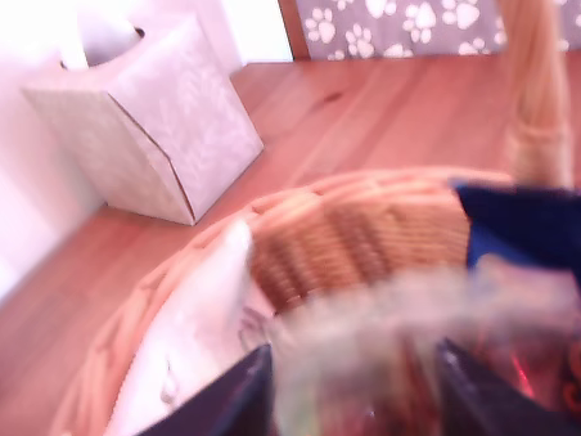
| the box at x=153, y=124 span across | 13.9 cm. |
| distance from camera to the box at x=153, y=124 | 39.5 cm. |
| the basket depth value | 21.8 cm. |
